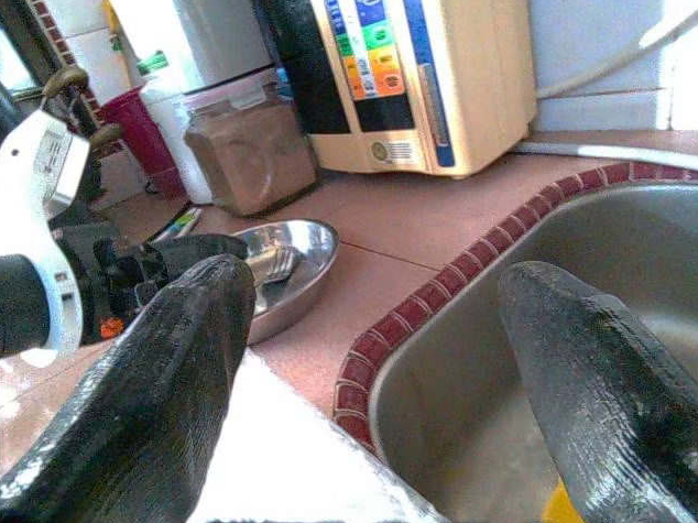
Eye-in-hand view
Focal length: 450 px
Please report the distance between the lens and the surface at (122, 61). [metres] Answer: The depth is 0.748 m.
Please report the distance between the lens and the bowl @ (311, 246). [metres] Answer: The depth is 0.377 m.
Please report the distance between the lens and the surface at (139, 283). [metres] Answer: The depth is 0.219 m.
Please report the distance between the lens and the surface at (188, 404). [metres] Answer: The depth is 0.066 m.
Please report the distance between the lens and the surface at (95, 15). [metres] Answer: The depth is 0.715 m.
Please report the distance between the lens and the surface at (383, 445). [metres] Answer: The depth is 0.231 m.
